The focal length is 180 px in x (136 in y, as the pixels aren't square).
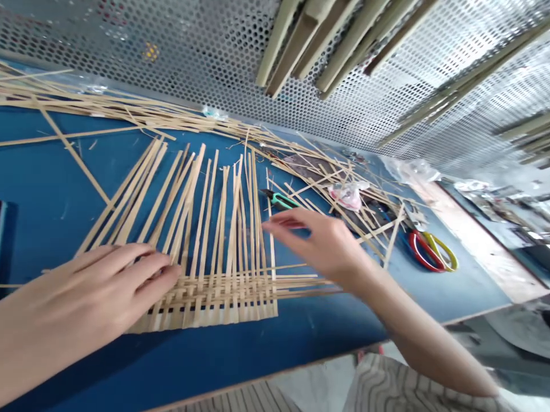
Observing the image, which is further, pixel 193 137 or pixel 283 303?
pixel 193 137

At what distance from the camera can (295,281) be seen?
23.9 centimetres

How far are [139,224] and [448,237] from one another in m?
0.729

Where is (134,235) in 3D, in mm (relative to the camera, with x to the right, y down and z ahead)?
(-157, 44, 185)

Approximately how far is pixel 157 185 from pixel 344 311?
1.114ft

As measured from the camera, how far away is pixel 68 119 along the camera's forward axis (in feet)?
0.793

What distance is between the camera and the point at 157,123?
308mm

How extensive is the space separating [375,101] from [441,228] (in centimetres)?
48.9

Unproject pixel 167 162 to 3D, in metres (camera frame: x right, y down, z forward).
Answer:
(-0.173, -0.092, 0.272)

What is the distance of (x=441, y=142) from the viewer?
0.732 metres

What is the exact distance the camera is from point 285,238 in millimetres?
195

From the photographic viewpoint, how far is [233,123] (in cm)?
42.8

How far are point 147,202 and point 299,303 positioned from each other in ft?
0.837

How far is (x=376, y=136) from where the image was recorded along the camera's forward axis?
602 mm

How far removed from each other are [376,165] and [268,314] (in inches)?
26.57

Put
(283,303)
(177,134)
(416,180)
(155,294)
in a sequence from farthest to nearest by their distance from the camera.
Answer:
(416,180) → (177,134) → (283,303) → (155,294)

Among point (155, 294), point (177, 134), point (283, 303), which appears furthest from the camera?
point (177, 134)

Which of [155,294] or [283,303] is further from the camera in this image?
[283,303]

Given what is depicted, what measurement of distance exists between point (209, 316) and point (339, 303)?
0.169m

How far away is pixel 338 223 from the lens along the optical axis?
0.185 metres

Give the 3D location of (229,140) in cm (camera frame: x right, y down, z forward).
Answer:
(-10.0, -18.8, 38.2)

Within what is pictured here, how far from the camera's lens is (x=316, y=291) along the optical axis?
0.246 m

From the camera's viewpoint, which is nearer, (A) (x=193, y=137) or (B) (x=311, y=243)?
(B) (x=311, y=243)
